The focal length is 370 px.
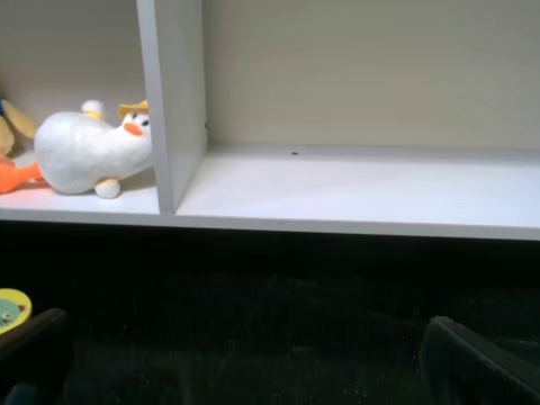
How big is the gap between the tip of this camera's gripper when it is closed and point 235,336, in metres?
0.233

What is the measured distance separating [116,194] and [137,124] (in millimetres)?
67

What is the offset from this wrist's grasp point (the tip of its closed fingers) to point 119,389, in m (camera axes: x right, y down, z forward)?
(-0.106, 0.108, 0.165)

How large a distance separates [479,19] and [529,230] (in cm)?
22.8

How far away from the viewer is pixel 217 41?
408 millimetres

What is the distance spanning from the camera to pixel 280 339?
0.314 meters

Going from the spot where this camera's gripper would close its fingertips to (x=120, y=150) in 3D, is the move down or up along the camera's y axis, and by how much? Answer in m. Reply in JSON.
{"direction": "up", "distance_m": 0.077}

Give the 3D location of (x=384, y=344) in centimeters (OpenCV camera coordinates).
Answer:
(9.5, 11.9, 31.3)

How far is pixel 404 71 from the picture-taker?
0.418 metres

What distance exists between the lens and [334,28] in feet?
1.314

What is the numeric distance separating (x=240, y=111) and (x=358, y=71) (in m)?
0.142

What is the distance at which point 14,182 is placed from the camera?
0.334m

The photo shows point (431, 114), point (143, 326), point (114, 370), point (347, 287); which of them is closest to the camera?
point (114, 370)

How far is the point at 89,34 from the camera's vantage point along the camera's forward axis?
15.24 inches

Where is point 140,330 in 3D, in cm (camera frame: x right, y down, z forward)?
(-11.5, 11.3, 31.7)

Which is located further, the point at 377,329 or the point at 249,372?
the point at 377,329

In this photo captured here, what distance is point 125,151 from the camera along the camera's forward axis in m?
0.317

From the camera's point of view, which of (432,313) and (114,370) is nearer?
(114,370)

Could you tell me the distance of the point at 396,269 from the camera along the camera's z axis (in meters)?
0.404

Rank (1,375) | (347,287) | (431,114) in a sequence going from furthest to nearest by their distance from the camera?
(431,114) > (347,287) > (1,375)

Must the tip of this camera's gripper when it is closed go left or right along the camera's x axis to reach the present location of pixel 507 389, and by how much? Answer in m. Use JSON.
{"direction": "right", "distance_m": 0.050}

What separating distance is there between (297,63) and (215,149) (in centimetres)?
13.6

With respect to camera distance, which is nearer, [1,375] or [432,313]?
[1,375]

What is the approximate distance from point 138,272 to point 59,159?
14.3cm

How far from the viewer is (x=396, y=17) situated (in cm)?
39.5

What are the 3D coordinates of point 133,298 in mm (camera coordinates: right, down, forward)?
(-134, 94, 351)

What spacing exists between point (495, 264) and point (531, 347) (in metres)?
0.114
